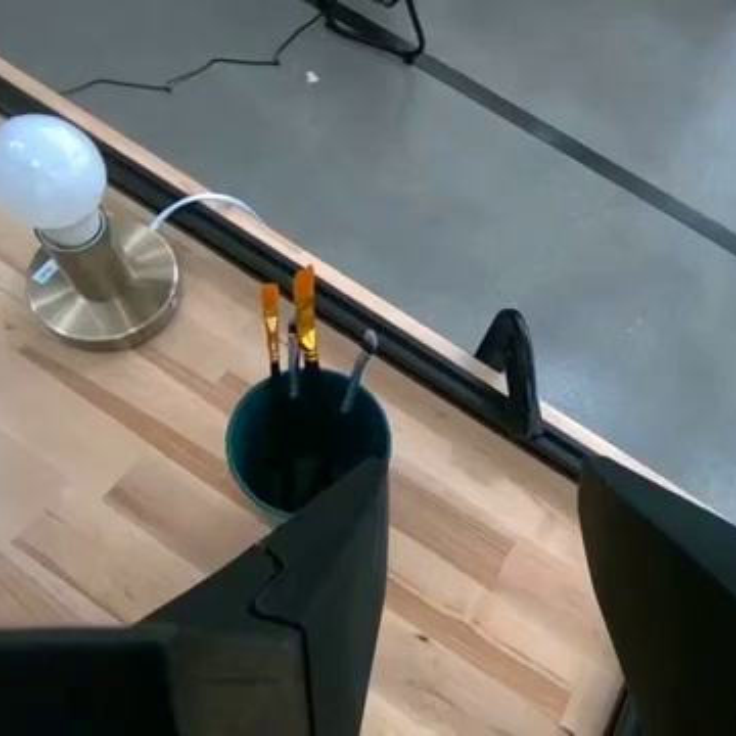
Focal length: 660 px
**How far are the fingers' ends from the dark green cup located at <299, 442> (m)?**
0.265

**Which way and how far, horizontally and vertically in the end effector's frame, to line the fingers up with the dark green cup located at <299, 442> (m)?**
0.083 to the left / 0.109 down

